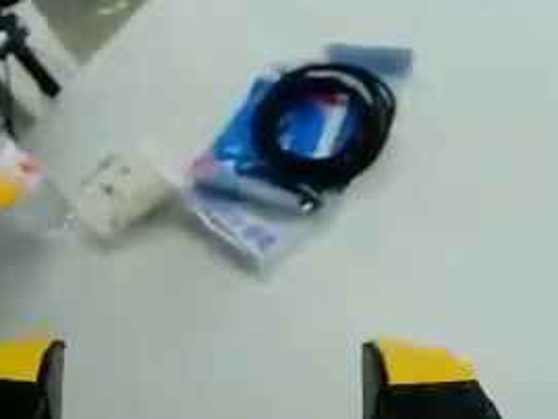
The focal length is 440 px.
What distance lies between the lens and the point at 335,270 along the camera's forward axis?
279mm

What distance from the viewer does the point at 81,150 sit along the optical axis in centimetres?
49.9

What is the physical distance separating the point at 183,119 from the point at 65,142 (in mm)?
199

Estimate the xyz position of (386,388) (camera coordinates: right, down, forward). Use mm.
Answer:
(22, 35, 80)

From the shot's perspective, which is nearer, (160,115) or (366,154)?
(366,154)

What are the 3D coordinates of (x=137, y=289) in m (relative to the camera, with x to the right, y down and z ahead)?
(-0.108, 0.065, 0.329)

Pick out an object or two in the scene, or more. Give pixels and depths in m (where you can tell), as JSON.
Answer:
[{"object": "blue packet", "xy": [247, 179], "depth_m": 0.307}, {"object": "black cable", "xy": [326, 123]}]

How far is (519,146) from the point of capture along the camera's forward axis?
275 mm

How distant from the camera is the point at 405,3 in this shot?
43.0cm

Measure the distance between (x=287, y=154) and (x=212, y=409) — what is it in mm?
178

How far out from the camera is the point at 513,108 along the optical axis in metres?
0.295

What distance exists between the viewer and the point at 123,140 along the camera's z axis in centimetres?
47.4

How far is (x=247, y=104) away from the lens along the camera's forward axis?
1.270ft

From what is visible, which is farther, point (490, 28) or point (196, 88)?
point (196, 88)

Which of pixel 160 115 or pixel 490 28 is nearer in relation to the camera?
pixel 490 28

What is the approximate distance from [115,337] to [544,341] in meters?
0.285

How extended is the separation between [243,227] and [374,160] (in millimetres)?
102

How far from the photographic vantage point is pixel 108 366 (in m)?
0.290
